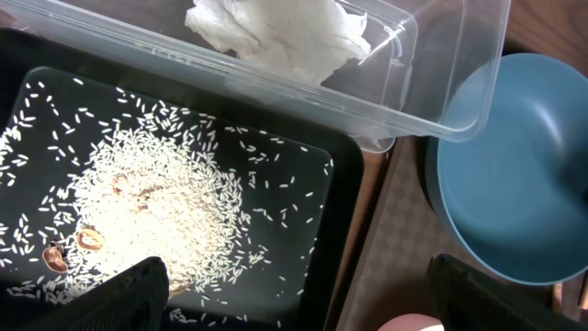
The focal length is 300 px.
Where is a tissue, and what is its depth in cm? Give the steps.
Pixel: (292, 36)
Endpoints: (208, 41), (366, 41)
Apparent size = 366 - 208 = 158 px
Physical size ≈ 12.9 cm
Depth = focal length * physical size / apparent size = 300 * 12.9 / 158 = 24.5 cm
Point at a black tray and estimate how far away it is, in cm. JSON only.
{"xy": [28, 53], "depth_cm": 20.4}
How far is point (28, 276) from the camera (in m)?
0.214
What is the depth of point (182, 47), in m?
0.145
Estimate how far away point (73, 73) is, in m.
0.223
